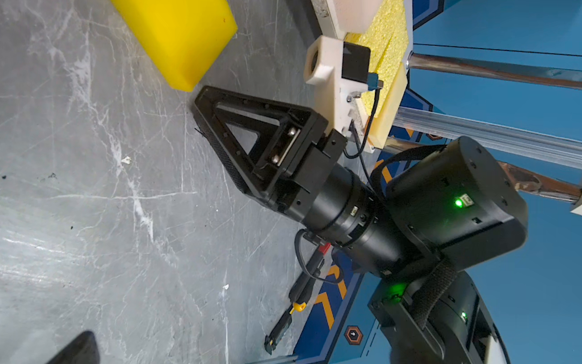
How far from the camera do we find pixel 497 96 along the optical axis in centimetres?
80.4

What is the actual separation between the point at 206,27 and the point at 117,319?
10.07 inches

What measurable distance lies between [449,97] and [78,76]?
903mm

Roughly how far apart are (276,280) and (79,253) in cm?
38.8

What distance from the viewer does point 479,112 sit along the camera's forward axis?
2.891ft

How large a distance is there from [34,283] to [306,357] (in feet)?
2.594

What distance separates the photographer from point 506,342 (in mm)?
754

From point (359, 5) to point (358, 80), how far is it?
3.24 inches

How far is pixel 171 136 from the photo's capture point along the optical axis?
0.838ft

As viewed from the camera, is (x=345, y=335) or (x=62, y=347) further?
(x=345, y=335)

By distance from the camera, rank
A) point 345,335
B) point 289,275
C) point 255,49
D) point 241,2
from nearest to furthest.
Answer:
point 241,2 < point 255,49 < point 289,275 < point 345,335

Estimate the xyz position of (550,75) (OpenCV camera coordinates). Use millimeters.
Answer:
(378, -149, 510)

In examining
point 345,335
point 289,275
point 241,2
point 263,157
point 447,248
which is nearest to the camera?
point 263,157

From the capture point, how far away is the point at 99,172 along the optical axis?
0.680ft

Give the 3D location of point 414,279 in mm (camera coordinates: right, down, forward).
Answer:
(90, 69, 245)

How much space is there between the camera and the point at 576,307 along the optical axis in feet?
2.445

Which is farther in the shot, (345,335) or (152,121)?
(345,335)

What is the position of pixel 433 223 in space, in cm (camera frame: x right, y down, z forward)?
(9.4, 2.6, 22.1)

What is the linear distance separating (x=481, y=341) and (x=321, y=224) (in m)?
0.158

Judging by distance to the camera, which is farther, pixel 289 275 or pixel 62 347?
pixel 289 275

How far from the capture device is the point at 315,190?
21.0cm

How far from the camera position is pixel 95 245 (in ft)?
0.729

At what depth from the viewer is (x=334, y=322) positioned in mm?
860
